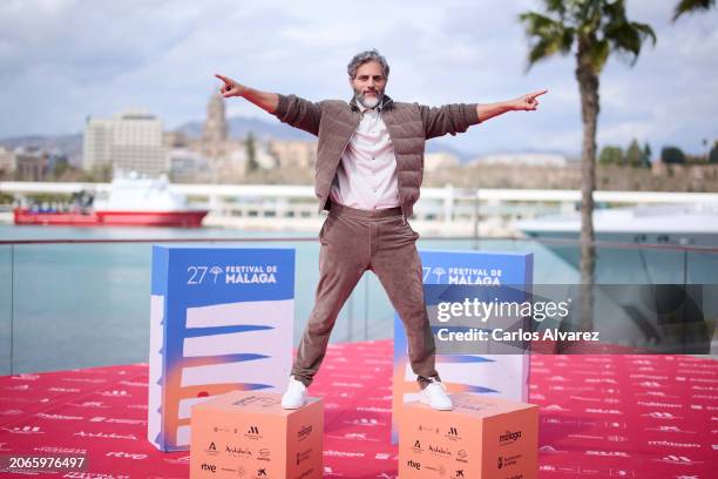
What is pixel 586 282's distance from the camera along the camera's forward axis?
33.4 feet

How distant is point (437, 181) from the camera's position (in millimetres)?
63219

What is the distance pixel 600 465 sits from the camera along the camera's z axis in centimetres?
336

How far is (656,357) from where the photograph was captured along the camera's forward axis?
6879 millimetres

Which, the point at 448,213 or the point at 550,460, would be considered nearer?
the point at 550,460

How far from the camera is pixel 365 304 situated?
25.1 feet

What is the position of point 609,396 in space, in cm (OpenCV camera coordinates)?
(168, 105, 505)

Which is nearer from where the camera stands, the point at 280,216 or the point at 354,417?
the point at 354,417

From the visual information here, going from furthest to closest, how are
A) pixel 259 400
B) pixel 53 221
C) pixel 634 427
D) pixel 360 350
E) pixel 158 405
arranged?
pixel 53 221 → pixel 360 350 → pixel 634 427 → pixel 158 405 → pixel 259 400

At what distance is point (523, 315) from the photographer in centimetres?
366

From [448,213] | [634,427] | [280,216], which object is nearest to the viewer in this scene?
[634,427]

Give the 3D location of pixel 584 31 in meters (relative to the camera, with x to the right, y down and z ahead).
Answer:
(3.52, -3.25, 11.72)

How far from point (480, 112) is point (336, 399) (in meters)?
2.38

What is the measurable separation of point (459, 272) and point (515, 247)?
4751 mm

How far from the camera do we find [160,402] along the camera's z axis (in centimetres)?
347

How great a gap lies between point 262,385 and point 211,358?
30 cm

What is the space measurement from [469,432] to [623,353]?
14.9ft

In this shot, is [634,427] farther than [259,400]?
Yes

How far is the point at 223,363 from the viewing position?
362 cm

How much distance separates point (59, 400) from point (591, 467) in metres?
3.07

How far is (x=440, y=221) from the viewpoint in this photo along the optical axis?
193ft

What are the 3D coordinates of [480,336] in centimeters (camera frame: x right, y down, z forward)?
(58, 46, 361)

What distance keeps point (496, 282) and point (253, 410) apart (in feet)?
4.73
